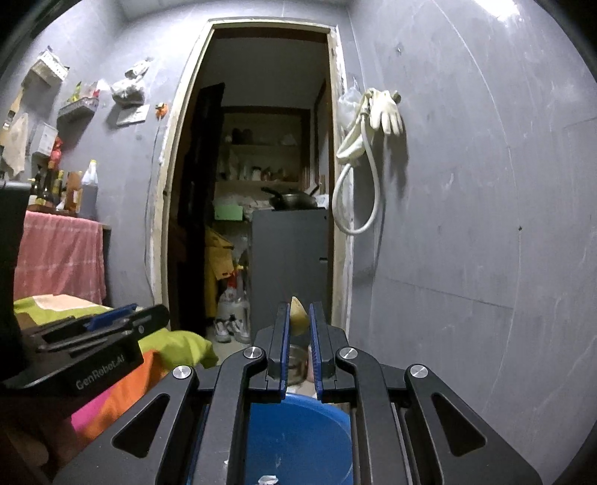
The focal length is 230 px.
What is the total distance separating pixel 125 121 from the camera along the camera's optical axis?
0.687m

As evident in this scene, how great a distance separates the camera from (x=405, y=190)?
63.3 cm

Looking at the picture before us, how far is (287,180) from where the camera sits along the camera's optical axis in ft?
6.854

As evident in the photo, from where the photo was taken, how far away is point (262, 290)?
1.155 metres

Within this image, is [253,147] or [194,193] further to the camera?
[253,147]

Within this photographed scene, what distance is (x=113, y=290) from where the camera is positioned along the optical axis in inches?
27.38

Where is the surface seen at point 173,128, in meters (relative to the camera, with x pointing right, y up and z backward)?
(-0.500, 0.490, -0.749)

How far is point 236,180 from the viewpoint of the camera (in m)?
2.007

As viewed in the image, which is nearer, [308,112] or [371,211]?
[371,211]

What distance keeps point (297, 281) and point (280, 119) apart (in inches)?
69.07

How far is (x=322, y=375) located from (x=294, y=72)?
2.070m

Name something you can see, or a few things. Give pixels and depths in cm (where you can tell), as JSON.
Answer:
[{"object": "metal pot", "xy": [297, 366], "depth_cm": 96.8}, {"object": "grey cabinet", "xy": [291, 269], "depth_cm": 118.5}, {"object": "dark pan", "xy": [295, 200], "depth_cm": 139.0}, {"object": "open doorway", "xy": [261, 187]}]

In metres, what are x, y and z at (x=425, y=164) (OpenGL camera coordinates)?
(0.352, 0.229, -0.525)

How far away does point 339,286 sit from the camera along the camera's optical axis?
2.820ft

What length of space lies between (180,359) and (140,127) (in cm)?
94.8

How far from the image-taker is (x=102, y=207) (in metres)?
0.686

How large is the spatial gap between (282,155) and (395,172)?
1.611 meters

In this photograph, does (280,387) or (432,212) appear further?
(432,212)
